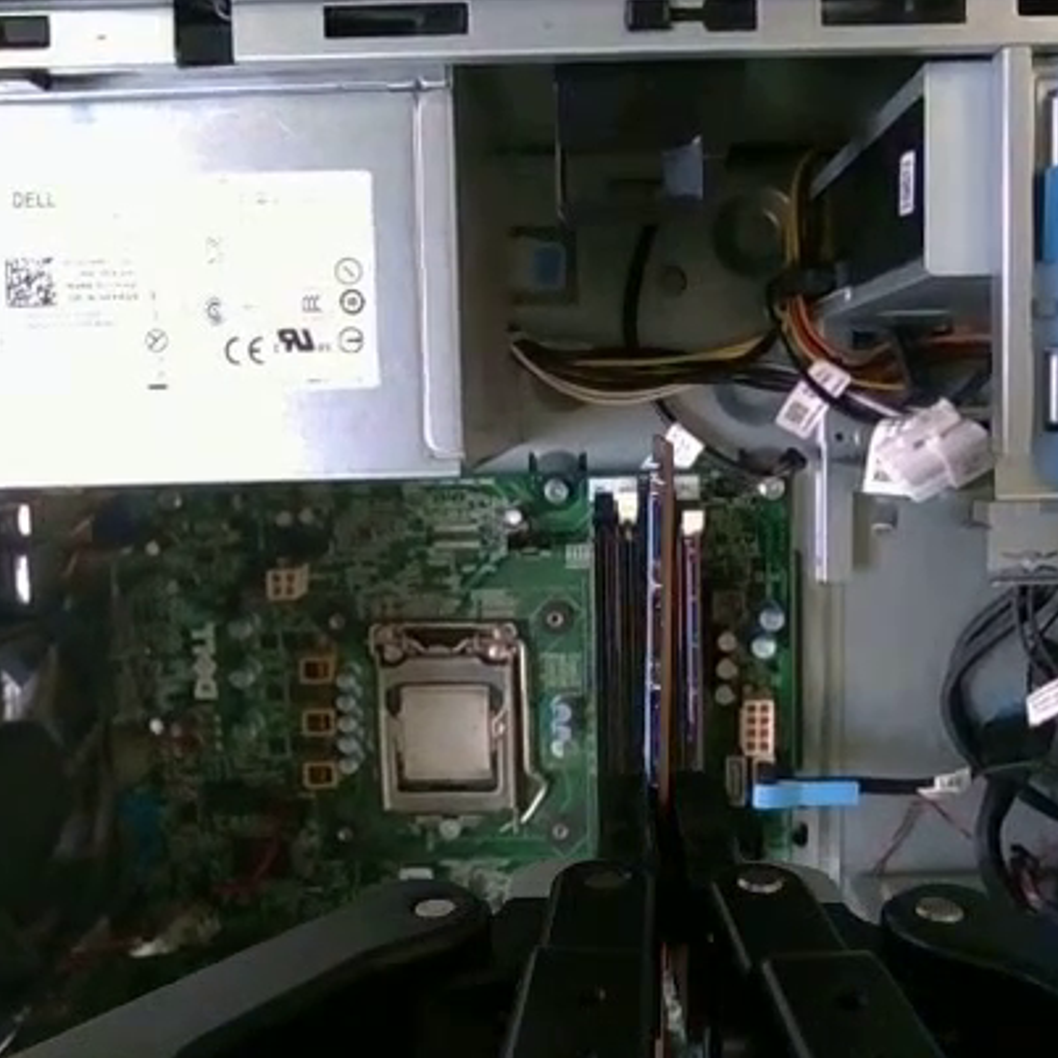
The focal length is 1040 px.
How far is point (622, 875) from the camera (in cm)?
12.0
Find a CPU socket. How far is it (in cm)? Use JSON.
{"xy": [451, 677], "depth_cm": 35.3}
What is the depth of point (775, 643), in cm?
34.8
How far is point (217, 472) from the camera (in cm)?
21.0
